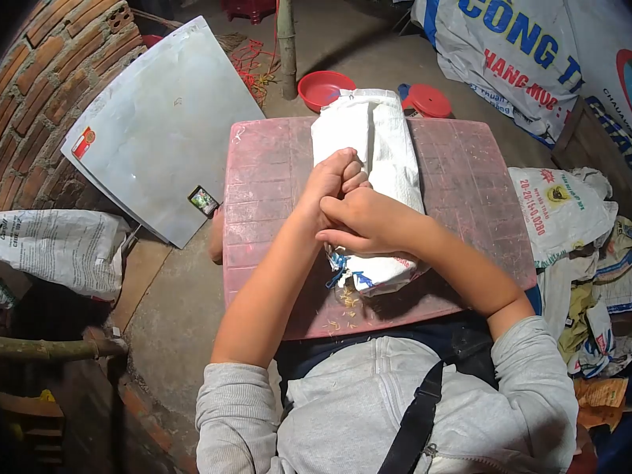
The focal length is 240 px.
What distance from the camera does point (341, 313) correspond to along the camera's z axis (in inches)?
13.90

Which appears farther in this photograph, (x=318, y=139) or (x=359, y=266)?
(x=318, y=139)

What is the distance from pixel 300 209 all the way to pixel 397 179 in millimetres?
158

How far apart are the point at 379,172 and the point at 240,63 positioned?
1.249 meters

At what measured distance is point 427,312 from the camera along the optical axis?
35.1 centimetres

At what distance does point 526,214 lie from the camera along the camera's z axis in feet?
2.537

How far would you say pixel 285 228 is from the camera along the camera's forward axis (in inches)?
12.00

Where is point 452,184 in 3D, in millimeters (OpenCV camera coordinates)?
(266, -102, 415)

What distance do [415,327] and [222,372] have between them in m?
0.307

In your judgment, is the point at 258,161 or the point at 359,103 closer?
the point at 359,103

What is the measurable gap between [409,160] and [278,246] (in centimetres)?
25.9

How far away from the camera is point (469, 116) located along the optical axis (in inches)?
44.19

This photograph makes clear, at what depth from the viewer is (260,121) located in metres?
0.447

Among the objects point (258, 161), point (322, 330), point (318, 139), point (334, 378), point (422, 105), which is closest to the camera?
point (334, 378)

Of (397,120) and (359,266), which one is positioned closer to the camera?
(359,266)

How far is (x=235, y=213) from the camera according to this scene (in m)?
0.393

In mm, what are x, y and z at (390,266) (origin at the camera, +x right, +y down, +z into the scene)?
(93, 36, 293)

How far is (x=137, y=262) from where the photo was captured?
0.828 meters

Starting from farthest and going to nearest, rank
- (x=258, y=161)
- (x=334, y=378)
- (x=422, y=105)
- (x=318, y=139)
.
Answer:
(x=422, y=105), (x=258, y=161), (x=318, y=139), (x=334, y=378)

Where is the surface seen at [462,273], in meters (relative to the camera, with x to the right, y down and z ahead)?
(0.192, 0.049, 0.277)

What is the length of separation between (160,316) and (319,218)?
837mm

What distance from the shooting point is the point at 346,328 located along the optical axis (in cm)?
34.7

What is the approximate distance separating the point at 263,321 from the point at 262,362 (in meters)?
0.068
